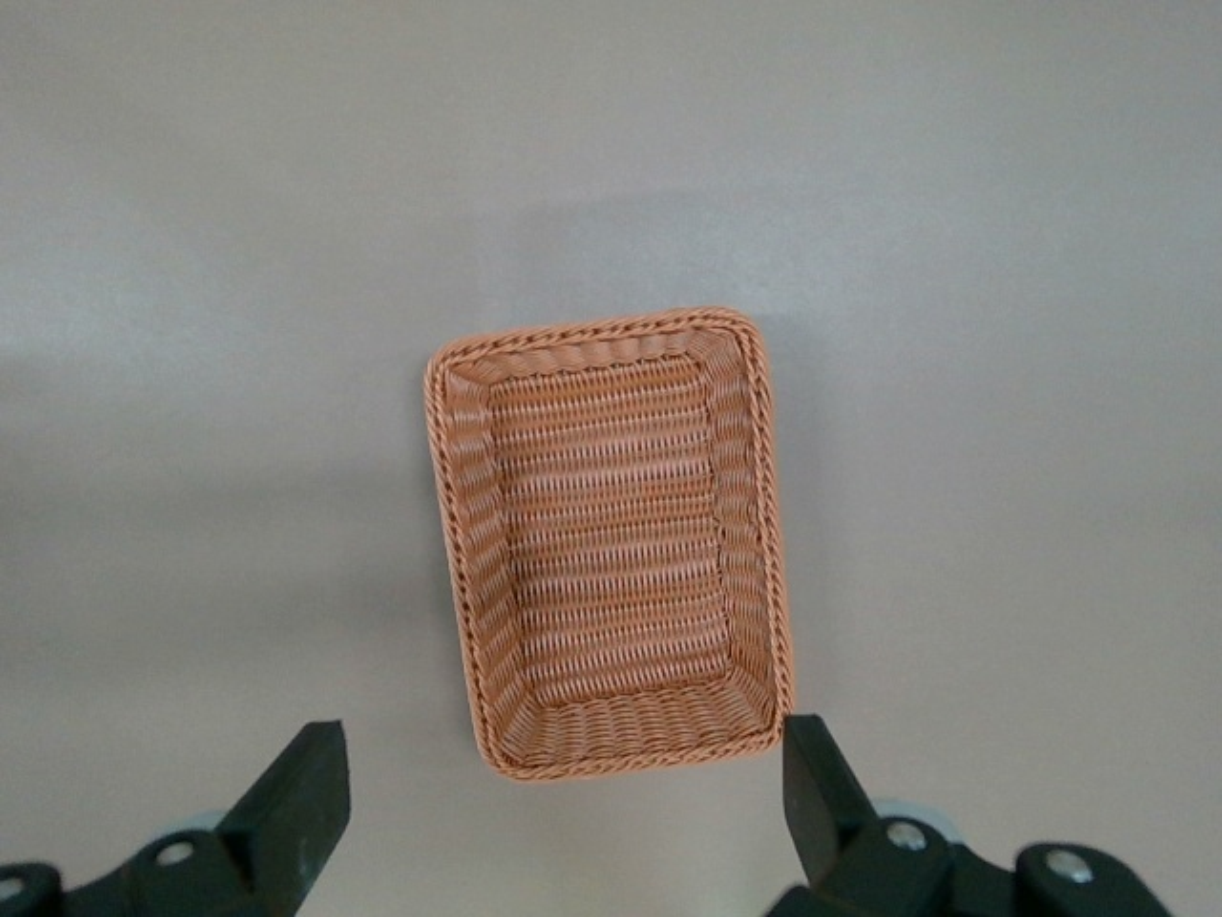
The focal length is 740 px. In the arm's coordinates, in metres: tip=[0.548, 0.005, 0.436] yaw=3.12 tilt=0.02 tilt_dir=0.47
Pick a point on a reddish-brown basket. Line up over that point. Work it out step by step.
Reddish-brown basket: at (604, 447)
Spot straight below the gripper: (606, 470)
Gap right in the image ≈ 0.000 m
Gap up in the image ≈ 0.017 m
Image right, in the arm's axes = (cos(yaw), sin(yaw)) = (cos(3.12), sin(3.12)) = (-1.000, 0.022)
Image up, in the arm's axes = (-sin(yaw), cos(yaw)) = (-0.022, -1.000)
Move = gap right · image right + gap up · image up = 0.000 · (-1.000, 0.022) + 0.017 · (-0.022, -1.000) = (0.000, -0.017) m
New position = tip + move = (0.548, 0.005) + (0.000, -0.017) = (0.548, -0.012) m
Length of the move = √(0.000² + (-0.017)²) = 0.017 m
Lined up before moving (within 0.02 m)? 0.017 < 0.02, so yes
